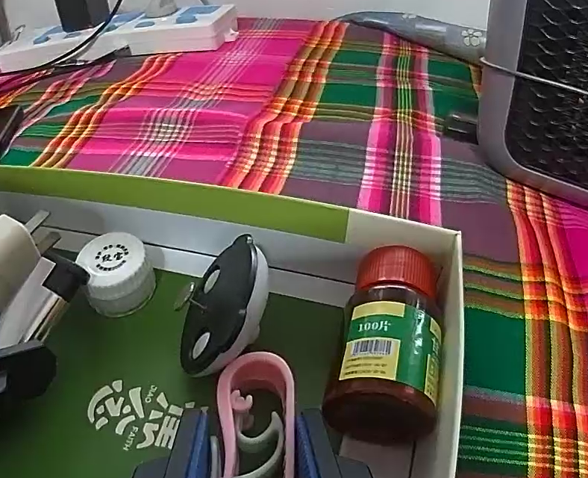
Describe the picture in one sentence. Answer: A shallow box with a green interior sits on a colourful plaid cloth and holds a brown bottle with a red cap, a white round cap, a black-and-white oval object and a pink looped item, with a power strip behind it.
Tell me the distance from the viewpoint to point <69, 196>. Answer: Looks like 17.3 centimeters.
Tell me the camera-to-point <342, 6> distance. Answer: That's 43.8 centimeters.
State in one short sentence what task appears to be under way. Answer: A gripper seems to be picking up or placing a pink looped item in a green-lined box.
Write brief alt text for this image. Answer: Small items in a green-lined box on plaid cloth
